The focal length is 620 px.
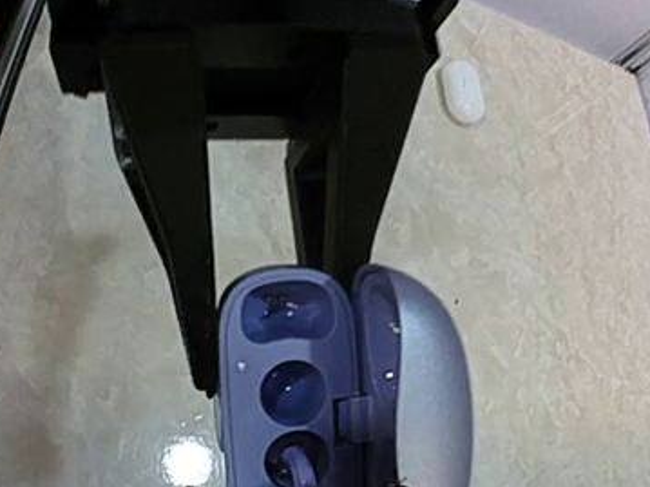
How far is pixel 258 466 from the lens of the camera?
11.4 cm

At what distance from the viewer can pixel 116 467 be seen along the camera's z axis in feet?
1.126

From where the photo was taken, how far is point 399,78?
0.135m

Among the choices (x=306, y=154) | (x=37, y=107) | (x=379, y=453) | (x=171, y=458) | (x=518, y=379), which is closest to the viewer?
(x=379, y=453)

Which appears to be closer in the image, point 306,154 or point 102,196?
point 306,154

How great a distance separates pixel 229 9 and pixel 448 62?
19.56 inches

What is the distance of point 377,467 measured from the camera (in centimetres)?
11.3

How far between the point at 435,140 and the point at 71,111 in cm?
30.9

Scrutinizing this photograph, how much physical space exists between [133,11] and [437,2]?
76 millimetres

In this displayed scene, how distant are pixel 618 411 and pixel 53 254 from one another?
1.648ft

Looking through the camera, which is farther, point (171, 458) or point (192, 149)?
point (171, 458)

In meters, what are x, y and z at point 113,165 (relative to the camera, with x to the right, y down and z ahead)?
(-0.146, -0.053, 0.407)

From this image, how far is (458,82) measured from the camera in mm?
577

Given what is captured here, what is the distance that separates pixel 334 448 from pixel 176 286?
1.86 inches

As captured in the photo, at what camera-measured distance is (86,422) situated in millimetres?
345

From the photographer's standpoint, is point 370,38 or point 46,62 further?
point 46,62

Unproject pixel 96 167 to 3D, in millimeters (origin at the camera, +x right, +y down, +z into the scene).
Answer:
(-156, -51, 402)

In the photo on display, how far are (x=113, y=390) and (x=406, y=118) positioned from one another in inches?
11.48

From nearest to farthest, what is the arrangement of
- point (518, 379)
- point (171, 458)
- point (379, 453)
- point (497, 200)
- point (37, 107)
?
point (379, 453)
point (171, 458)
point (37, 107)
point (518, 379)
point (497, 200)

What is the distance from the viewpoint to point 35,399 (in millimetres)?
336

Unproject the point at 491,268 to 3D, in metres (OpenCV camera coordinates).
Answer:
(0.142, 0.023, 0.517)

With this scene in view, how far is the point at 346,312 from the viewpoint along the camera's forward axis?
121 millimetres

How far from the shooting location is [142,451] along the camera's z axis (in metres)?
0.353
